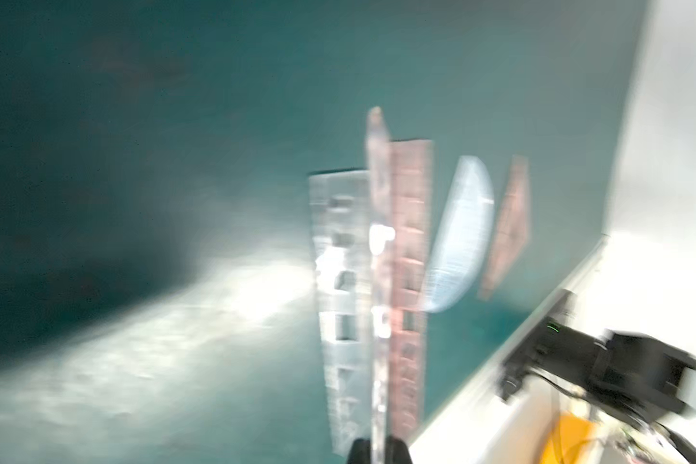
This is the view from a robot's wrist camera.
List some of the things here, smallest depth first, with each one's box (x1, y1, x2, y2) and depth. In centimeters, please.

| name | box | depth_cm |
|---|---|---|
| clear plastic stencil ruler | [309, 171, 372, 455] | 15.6 |
| clear plastic stencil ruler | [389, 140, 433, 440] | 18.3 |
| clear plastic protractor | [421, 156, 494, 313] | 24.3 |

